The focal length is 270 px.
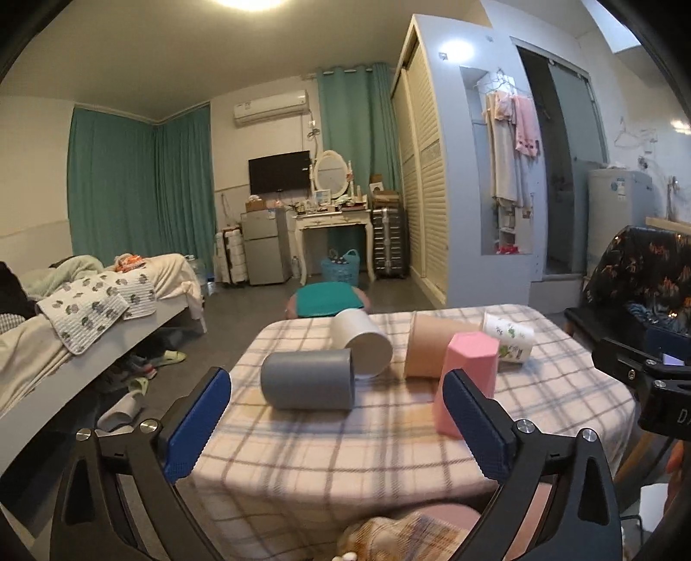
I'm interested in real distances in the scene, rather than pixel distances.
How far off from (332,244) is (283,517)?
2.744 meters

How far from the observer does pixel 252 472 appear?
0.206 m

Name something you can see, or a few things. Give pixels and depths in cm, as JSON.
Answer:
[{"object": "white cup", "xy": [360, 340], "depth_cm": 32.7}]

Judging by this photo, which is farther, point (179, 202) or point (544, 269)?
point (179, 202)

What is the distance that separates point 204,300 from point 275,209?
120.7cm

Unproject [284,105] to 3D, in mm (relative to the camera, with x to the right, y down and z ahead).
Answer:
(-575, -2159, 2402)

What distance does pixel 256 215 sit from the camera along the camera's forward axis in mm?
2595

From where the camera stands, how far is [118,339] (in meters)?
0.931

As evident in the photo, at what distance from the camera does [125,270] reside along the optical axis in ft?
3.744

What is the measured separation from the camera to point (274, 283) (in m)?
2.866

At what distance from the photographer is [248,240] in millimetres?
2680

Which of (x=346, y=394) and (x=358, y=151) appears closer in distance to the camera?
(x=346, y=394)

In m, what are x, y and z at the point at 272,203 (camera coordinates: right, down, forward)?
(-0.721, -1.059, 2.863)

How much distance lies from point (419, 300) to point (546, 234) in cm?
110.3

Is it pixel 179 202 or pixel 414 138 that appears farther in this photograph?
pixel 179 202

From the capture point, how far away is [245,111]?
7.971ft

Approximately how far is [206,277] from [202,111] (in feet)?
7.485

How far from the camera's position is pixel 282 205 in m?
2.846
